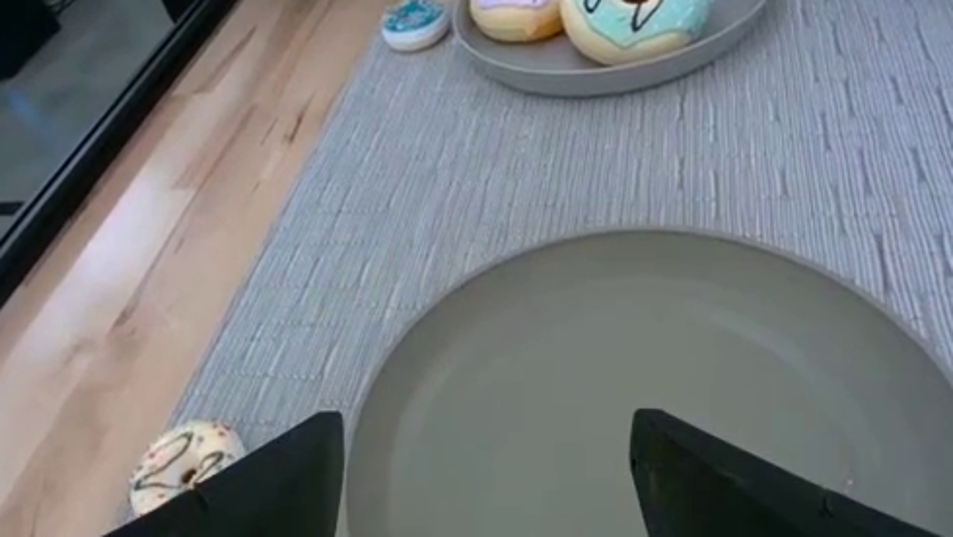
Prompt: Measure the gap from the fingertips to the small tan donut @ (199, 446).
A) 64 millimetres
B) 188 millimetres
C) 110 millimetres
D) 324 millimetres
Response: B) 188 millimetres

